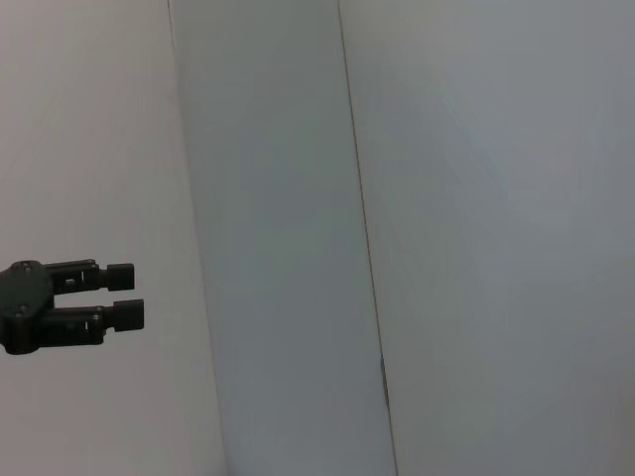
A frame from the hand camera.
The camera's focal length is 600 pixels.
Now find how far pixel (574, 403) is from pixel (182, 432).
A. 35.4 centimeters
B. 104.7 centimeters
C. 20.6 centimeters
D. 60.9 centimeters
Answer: D
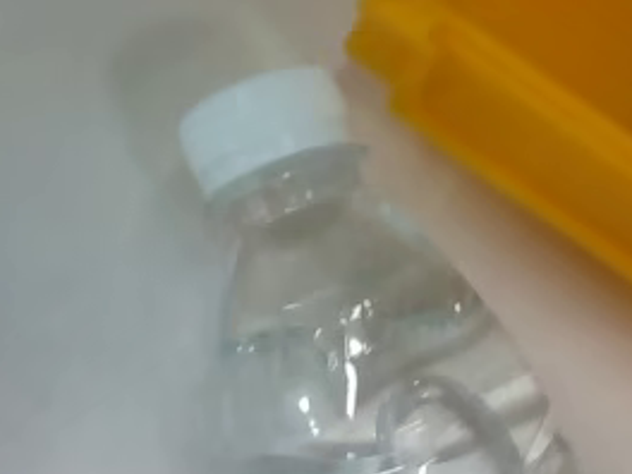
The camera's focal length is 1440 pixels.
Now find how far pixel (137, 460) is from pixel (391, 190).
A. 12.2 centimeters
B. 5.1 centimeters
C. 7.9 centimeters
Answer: C
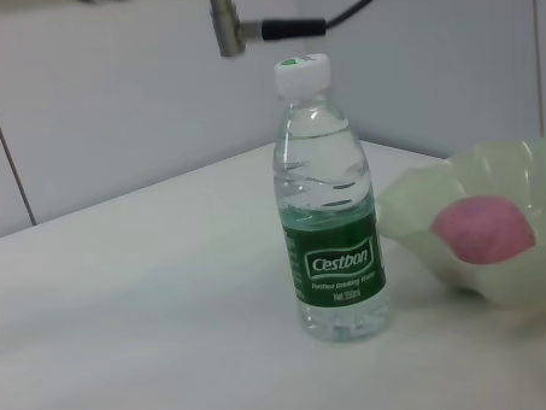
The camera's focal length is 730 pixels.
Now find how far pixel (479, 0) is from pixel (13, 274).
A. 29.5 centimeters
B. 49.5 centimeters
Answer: B
